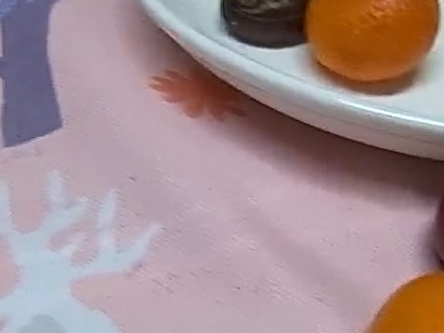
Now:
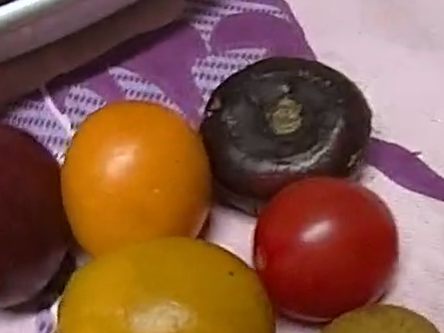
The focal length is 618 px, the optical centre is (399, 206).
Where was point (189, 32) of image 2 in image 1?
out of view
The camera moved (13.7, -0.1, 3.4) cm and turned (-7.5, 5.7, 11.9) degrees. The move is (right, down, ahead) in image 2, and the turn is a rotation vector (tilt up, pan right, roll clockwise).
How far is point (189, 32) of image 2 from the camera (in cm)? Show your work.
Match in image 1: out of view, so can't triangulate
Depth ≈ 18.1 cm
